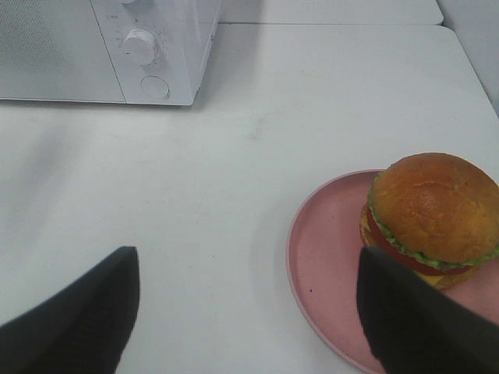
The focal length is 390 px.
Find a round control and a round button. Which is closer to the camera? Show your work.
Round control: at (141, 46), depth ~ 44.3 cm
Round button: at (154, 87), depth ~ 50.7 cm
Compare the depths: 44.3 < 50.7
Answer: round control
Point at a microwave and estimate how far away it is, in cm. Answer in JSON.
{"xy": [97, 51], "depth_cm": 47.4}
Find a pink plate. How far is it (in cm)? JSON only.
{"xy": [324, 243], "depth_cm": 39.5}
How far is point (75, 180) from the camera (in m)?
0.466
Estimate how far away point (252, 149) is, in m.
0.490
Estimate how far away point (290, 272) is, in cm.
35.8
